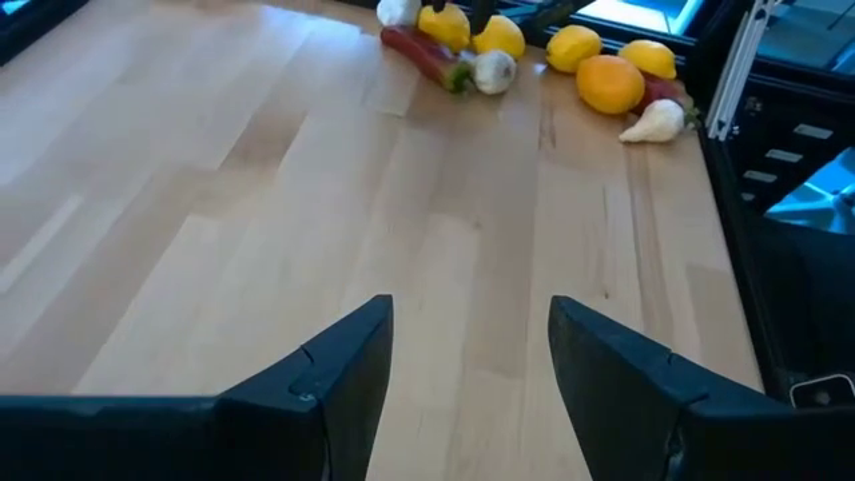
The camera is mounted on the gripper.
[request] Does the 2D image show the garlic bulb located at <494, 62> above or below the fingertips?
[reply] The garlic bulb located at <494, 62> appears above the fingertips in the 2D image.
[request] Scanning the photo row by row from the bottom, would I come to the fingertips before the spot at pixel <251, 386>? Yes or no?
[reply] No.
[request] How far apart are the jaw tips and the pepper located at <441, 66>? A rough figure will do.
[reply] 41 cm, roughly.
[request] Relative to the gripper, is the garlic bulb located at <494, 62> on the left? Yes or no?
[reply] No.
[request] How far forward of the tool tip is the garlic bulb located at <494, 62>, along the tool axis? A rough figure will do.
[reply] I'd say 39 cm.
